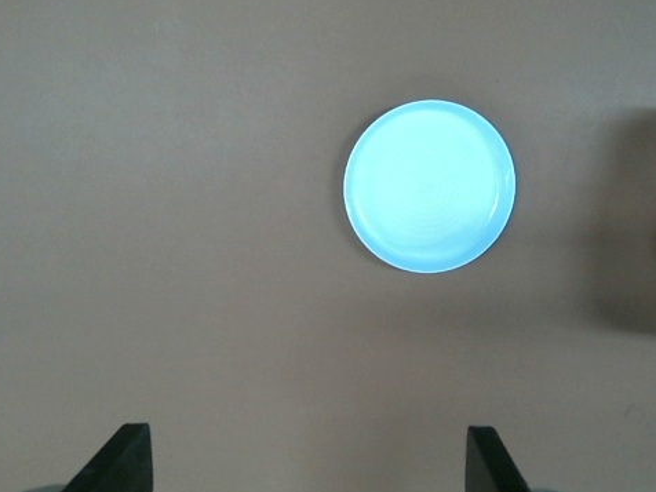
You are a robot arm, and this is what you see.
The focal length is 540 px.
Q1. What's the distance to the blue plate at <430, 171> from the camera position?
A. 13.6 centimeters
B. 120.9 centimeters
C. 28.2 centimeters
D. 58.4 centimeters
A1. D. 58.4 centimeters

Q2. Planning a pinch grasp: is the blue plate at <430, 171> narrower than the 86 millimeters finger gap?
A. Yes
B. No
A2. B. No

